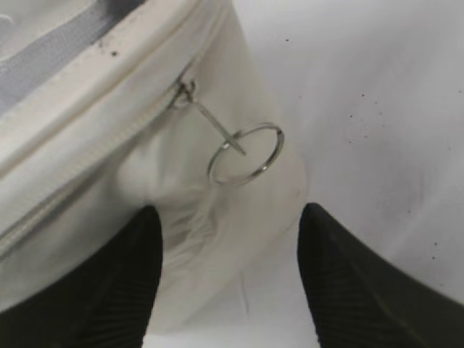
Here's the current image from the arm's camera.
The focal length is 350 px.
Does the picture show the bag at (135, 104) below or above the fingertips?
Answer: Above.
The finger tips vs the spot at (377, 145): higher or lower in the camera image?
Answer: Lower.
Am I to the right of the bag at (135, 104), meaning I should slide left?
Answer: Yes.
